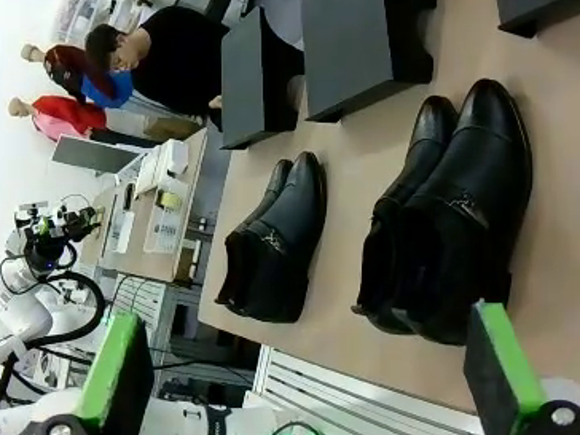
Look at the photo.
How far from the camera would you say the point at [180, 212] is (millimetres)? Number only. 2122
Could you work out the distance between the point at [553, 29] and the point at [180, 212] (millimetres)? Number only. 1738
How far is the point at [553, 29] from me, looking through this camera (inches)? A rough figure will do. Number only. 21
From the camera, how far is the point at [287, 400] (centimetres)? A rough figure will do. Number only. 109
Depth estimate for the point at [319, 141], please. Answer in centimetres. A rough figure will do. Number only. 95
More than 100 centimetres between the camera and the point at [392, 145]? no
